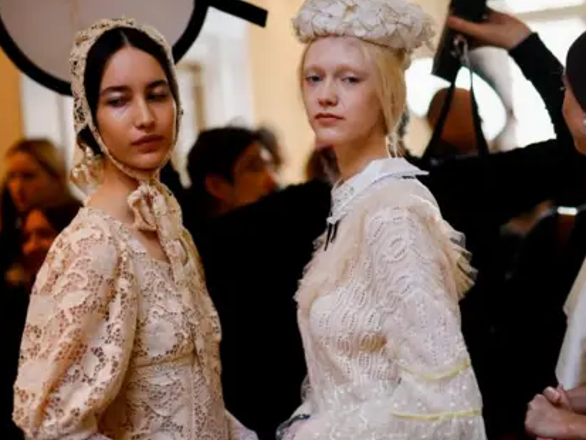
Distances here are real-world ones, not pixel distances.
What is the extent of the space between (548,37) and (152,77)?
1541 mm

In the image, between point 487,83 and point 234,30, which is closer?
point 487,83

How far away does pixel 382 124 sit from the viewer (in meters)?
2.34

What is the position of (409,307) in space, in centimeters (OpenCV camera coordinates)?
(19, 14, 211)

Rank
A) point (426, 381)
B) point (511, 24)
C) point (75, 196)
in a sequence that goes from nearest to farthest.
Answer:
point (426, 381) → point (511, 24) → point (75, 196)

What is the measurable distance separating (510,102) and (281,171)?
52.6 inches

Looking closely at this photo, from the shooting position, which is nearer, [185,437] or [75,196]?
[185,437]

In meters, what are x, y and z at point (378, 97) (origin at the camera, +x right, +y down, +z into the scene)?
(0.15, -0.21, 2.30)

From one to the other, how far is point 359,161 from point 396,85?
0.15 meters

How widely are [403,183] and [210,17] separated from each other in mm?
2455

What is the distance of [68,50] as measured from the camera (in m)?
3.13

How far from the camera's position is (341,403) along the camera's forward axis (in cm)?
222

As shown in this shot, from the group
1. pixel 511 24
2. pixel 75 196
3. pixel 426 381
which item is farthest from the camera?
pixel 75 196

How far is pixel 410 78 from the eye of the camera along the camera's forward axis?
330 cm

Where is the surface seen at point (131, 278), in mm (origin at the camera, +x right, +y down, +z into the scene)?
(-266, 97, 2191)

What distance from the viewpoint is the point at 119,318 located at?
214 centimetres

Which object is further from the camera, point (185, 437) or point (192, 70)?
point (192, 70)

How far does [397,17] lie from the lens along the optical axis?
7.57 ft

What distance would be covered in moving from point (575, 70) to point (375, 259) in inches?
19.9

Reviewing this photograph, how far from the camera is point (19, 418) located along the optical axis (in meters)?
2.11

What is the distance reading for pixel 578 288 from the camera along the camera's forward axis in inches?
100

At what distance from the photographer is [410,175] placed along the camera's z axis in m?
2.33

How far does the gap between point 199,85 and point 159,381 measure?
2857mm
